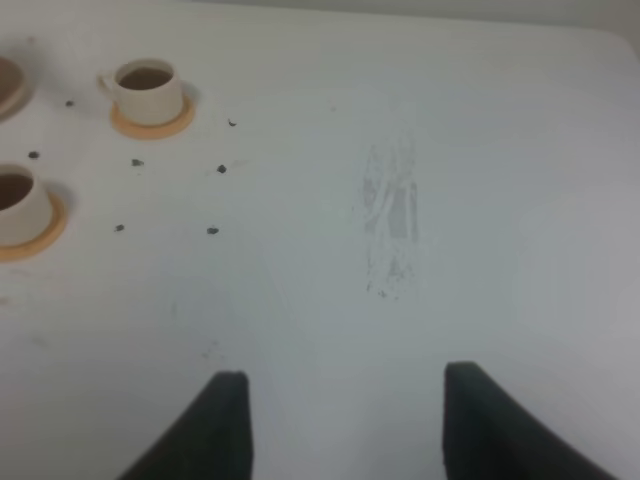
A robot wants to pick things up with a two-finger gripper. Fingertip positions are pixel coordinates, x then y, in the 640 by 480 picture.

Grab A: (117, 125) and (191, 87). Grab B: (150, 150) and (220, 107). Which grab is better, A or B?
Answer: A

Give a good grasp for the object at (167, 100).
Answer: [[114, 123], [187, 84]]

